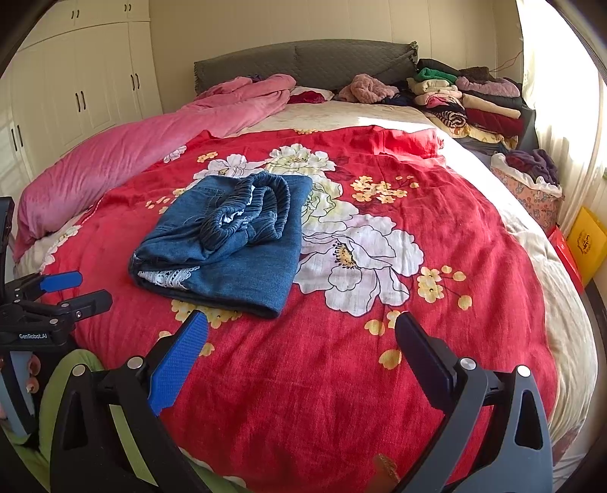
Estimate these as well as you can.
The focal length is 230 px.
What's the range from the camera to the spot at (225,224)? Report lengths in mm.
215 millimeters
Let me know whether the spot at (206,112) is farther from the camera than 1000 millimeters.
No
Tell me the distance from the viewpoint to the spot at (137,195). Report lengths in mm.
421 millimeters
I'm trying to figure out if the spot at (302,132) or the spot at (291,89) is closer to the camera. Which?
The spot at (302,132)
